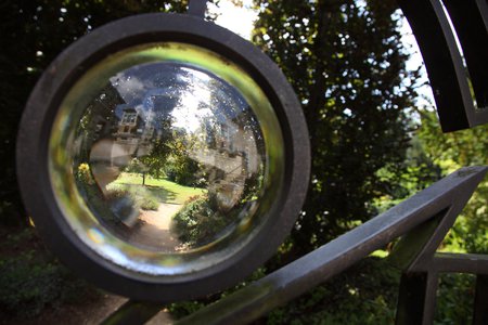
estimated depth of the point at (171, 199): 39cm
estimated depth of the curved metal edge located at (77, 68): 28cm
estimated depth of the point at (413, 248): 37cm
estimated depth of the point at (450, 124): 39cm
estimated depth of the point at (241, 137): 38cm
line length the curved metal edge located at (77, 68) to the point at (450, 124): 23cm
